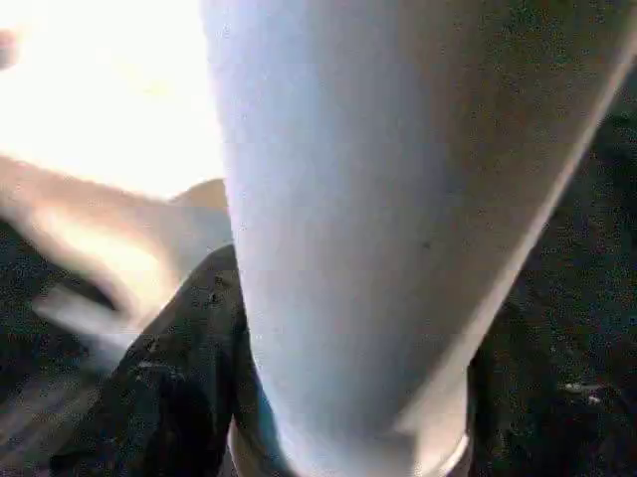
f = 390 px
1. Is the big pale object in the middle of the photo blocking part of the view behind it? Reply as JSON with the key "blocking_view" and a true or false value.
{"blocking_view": true}
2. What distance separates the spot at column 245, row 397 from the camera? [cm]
8.0
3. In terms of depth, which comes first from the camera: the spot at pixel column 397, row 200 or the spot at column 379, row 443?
spot at pixel column 397, row 200
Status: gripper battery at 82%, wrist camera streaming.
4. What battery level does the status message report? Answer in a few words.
82%
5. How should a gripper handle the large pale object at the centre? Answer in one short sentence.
Grip it gently but firmly, and move it slowly so it doesn't slip or hit anything nearby.
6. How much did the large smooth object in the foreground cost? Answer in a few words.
Can't tell from the photo.
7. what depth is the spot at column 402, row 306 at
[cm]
5.3
